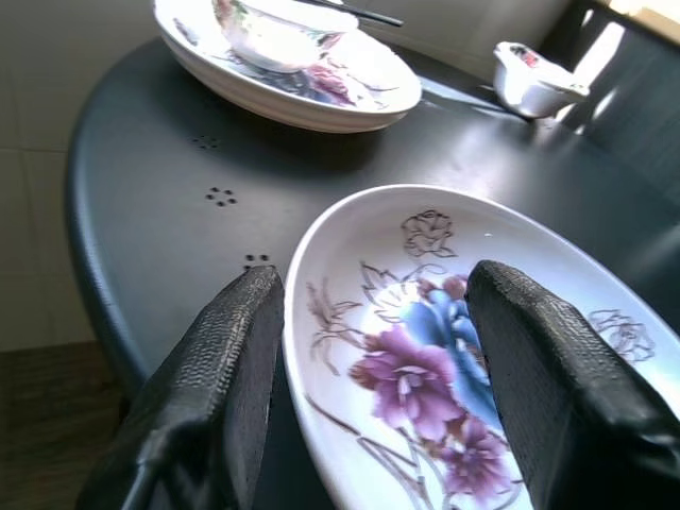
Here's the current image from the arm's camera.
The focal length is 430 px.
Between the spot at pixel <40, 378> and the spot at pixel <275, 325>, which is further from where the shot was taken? The spot at pixel <40, 378> is the more distant one.
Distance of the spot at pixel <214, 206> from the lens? Close to 21.5 cm.
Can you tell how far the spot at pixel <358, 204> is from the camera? Depth: 19.9 cm.
